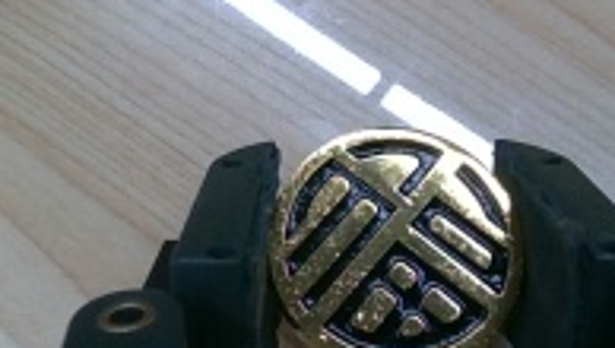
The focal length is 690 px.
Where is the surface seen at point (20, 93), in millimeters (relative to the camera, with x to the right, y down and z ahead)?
(-54, -15, 131)

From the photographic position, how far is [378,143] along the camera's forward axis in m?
0.093

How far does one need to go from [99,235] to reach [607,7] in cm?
10.6

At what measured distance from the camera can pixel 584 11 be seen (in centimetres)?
13.4

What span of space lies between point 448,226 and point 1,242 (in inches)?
3.08

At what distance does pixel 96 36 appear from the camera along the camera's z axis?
13.5 centimetres

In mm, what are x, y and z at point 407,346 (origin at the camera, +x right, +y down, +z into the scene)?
(12, 21, 84)

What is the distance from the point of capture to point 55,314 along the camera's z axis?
116mm

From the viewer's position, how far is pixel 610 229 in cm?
7.5

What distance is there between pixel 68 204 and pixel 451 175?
7.0cm

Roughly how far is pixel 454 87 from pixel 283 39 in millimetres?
34

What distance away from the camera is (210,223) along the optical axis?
8.0 cm

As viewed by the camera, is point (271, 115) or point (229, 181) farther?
point (271, 115)

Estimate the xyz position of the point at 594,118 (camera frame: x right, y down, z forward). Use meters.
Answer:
(0.053, -0.010, 0.126)

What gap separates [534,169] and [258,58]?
0.062 m

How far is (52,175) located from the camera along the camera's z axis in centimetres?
12.5

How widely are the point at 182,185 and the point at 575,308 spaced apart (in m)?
0.073

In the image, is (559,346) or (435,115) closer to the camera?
(559,346)

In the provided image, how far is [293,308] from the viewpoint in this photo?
0.087 metres

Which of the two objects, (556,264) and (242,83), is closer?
(556,264)

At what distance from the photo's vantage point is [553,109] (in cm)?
12.7
